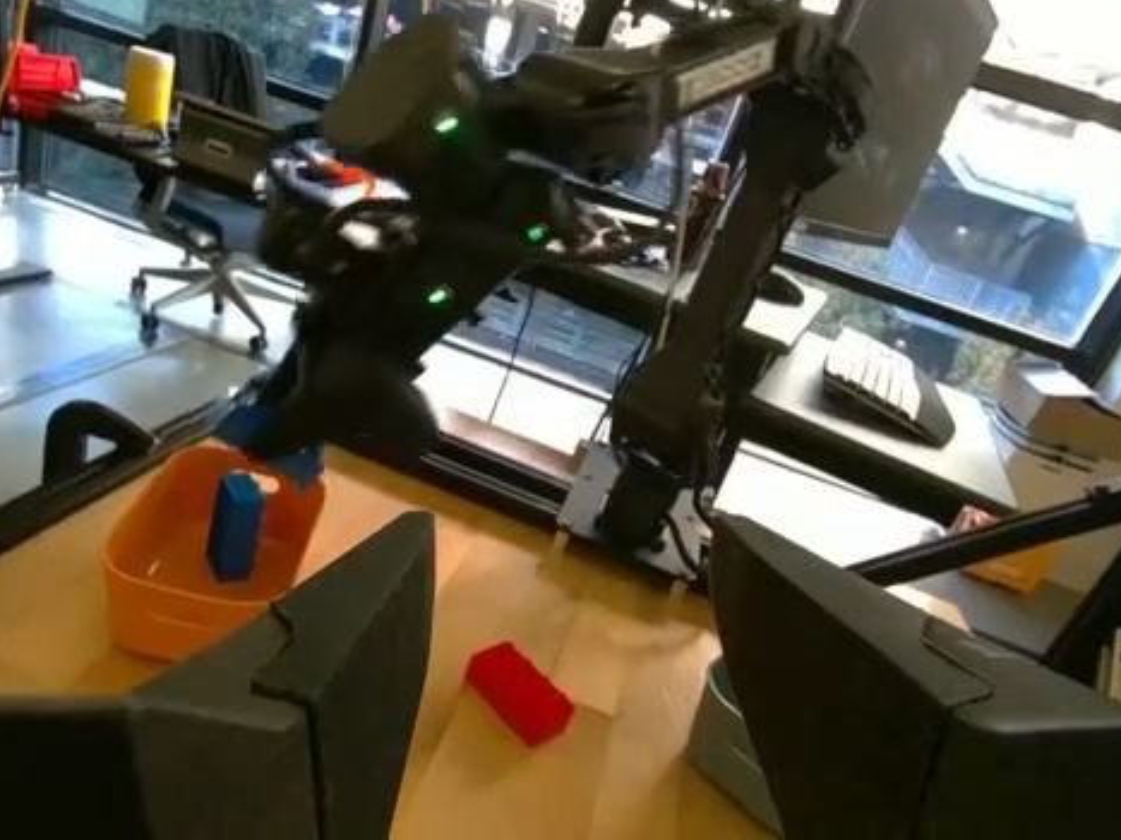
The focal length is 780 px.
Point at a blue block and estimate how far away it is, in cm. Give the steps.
Location: (238, 500)
Edges: (225, 582), (246, 474)
Span in the image = √((246 - 225)² + (582 - 474)²) = 110 px
Real span ≈ 7.2 cm
Distance from the camera = focal length · real span / span in the image = 780 · 7.2 / 110 = 51.1 cm
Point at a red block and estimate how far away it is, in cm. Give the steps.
Location: (514, 687)
Edges: (476, 653), (558, 731)
Span in the image = √((558 - 476)² + (731 - 653)²) = 113 px
Real span ≈ 6.8 cm
Distance from the camera = focal length · real span / span in the image = 780 · 6.8 / 113 = 46.9 cm
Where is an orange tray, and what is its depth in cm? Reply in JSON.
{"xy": [174, 610], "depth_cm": 41.3}
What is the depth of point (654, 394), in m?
0.629
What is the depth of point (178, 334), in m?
3.060
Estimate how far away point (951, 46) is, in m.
1.068
